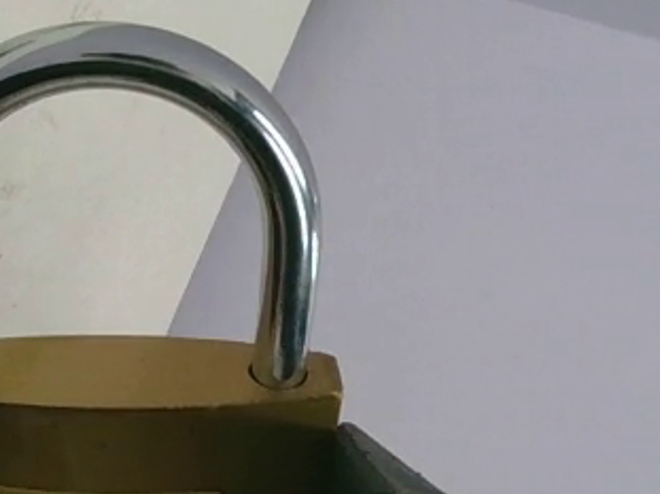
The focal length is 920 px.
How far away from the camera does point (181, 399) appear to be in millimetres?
122

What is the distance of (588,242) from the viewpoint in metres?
0.81

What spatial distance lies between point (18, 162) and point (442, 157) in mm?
468

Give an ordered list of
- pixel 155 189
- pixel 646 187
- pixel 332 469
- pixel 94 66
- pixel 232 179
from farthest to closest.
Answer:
pixel 646 187
pixel 232 179
pixel 155 189
pixel 332 469
pixel 94 66

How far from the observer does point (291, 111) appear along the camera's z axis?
0.85 m

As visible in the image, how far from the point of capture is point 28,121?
42.4 centimetres

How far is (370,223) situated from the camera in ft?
2.69

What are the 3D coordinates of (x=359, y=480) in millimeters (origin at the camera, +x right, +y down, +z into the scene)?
(4, 30, 119)

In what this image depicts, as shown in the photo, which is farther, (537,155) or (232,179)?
(537,155)

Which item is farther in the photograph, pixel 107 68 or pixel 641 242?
pixel 641 242

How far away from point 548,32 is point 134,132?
438 millimetres

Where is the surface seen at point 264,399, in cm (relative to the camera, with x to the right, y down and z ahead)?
(-0.9, 2.1, 12.5)

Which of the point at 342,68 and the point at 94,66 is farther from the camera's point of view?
the point at 342,68

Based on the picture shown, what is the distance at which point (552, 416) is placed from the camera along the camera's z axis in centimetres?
77.4

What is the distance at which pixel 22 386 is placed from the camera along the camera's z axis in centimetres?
12.1

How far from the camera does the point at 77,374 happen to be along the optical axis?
126 millimetres

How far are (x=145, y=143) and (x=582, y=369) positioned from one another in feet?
1.35

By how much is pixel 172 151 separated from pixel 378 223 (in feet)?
0.83

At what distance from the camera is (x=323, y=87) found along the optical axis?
85.0cm

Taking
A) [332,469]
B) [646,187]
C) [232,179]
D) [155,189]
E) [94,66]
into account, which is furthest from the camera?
[646,187]

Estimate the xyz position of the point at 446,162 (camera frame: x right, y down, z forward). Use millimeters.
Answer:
(94, -71, 828)

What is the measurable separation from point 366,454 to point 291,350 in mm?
17

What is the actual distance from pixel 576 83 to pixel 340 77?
0.20 meters
